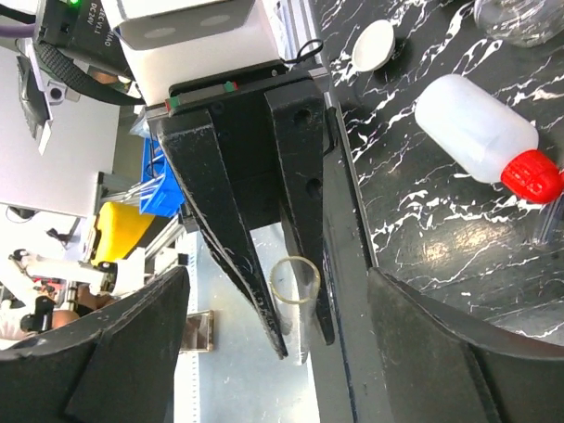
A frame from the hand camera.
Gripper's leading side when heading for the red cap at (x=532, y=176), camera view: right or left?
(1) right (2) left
1
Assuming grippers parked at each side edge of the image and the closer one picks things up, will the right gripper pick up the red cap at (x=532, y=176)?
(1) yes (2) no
1
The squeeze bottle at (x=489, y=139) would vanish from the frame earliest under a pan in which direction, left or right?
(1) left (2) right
1
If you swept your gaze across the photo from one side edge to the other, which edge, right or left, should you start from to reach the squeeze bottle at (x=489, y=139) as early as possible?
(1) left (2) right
2
